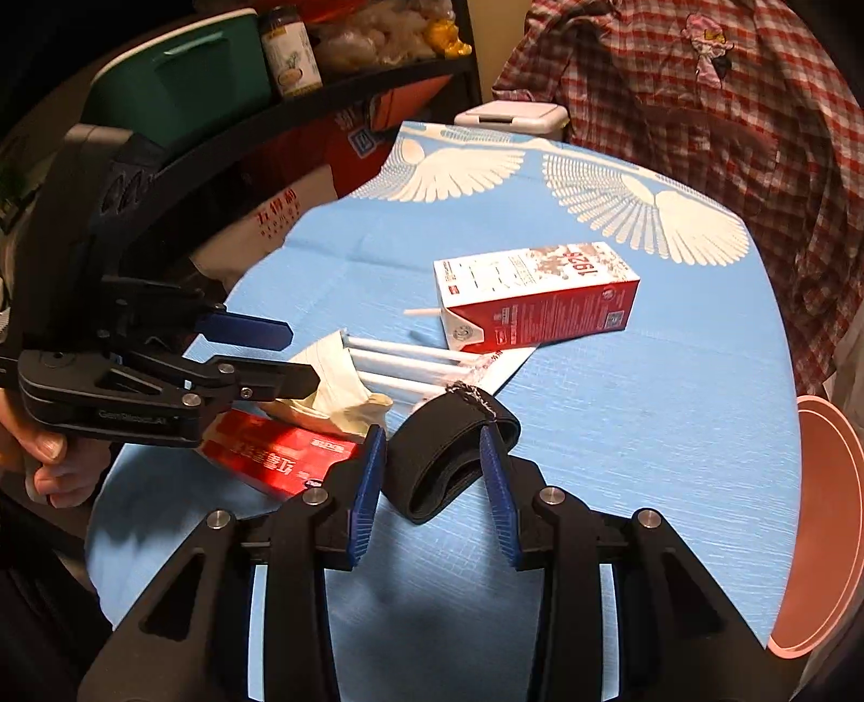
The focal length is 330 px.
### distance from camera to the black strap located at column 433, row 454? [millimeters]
124 millimeters

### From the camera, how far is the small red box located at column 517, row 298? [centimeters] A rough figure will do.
17 centimeters

